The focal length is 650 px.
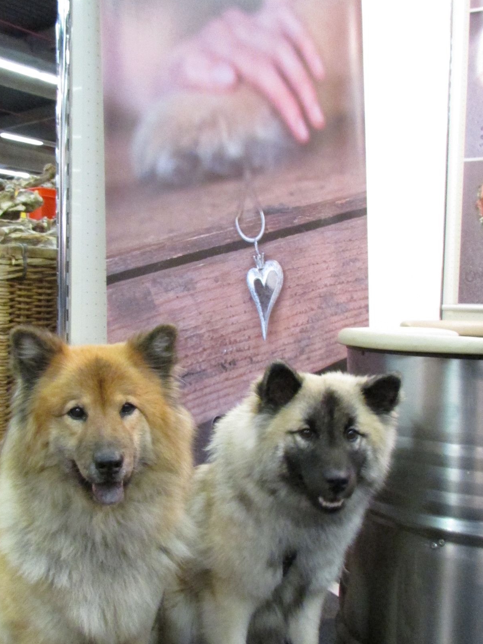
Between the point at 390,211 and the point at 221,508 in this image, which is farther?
the point at 390,211

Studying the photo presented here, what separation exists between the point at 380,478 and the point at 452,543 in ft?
0.84

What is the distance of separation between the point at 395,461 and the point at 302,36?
1.53 meters

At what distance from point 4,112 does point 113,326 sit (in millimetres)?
11304

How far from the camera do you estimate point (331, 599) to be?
236 centimetres

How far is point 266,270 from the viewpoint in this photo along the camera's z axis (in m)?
2.22

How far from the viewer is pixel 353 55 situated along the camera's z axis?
8.39ft

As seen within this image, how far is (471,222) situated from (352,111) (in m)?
0.77

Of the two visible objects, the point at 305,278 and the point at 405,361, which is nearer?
the point at 405,361

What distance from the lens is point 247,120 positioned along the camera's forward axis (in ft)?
7.13

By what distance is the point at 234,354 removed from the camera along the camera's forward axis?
2140 mm

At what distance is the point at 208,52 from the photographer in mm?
2068

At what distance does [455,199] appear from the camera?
2940 mm

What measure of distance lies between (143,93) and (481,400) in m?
1.24

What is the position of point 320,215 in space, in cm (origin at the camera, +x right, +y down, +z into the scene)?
(28, -38, 239)

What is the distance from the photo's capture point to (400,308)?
110 inches

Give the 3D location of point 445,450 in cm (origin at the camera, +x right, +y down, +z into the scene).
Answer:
(50, 31, 159)

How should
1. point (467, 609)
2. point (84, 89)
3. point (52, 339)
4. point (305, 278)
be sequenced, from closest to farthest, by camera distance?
point (52, 339) → point (467, 609) → point (84, 89) → point (305, 278)

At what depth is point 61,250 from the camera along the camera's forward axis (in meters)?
1.86

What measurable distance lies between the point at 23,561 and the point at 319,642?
1128 mm

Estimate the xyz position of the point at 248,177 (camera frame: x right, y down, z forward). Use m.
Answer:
(0.02, -0.47, 2.18)

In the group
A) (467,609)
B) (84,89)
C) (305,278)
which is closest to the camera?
(467,609)

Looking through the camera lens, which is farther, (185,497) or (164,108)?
(164,108)
